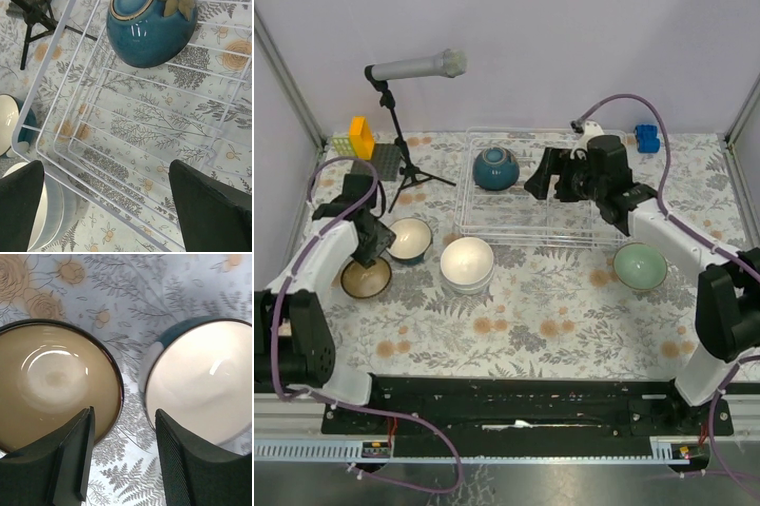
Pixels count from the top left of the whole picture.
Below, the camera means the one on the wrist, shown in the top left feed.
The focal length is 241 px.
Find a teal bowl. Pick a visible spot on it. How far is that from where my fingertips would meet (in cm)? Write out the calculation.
Where the fingertips would meet: pixel (105, 165), depth: about 14.9 cm
Teal bowl: pixel (151, 30), depth: about 28.2 cm
Ahead = object depth - fingertip depth = 28.2 - 14.9 = 13.3 cm
Right of the fingertips: about 5.3 cm
Down from the fingertips: about -14.2 cm
Straight-line distance = sqrt(ahead^2 + right^2 + down^2) = sqrt(13.3^2 + 5.3^2 + (-14.2)^2) = 20.2 cm
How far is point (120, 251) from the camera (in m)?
0.335
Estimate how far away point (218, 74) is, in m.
0.290
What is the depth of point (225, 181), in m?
0.285
